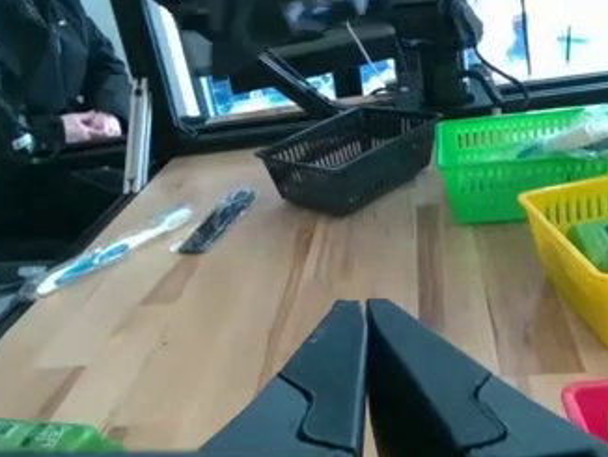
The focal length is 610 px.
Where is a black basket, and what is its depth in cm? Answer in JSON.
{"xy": [355, 161], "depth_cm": 54.1}
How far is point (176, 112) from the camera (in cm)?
79.8
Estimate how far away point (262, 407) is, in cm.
6.7
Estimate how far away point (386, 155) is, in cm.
57.2
